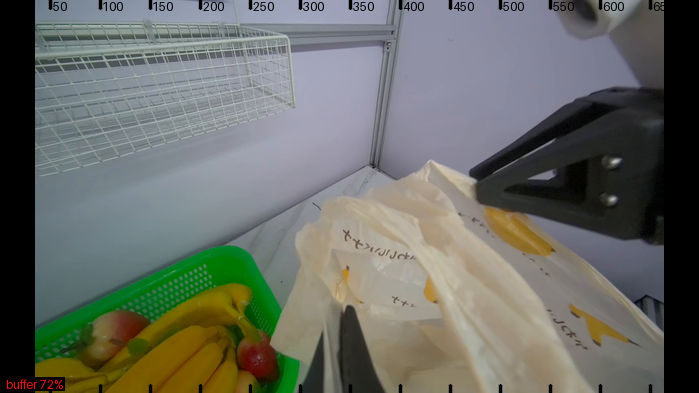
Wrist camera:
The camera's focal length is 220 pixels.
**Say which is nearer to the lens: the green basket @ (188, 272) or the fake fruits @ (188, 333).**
the fake fruits

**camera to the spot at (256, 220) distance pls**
578 mm

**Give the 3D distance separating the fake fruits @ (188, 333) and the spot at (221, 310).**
73 mm

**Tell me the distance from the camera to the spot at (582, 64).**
410 mm

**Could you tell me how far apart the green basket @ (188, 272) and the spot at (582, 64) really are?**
788 mm

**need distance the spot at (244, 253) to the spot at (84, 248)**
247 mm

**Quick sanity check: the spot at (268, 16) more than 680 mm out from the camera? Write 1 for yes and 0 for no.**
0

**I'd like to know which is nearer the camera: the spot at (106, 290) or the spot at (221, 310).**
the spot at (221, 310)

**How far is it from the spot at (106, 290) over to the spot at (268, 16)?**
548 mm

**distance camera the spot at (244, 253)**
390 mm

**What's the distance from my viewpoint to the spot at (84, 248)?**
357 mm

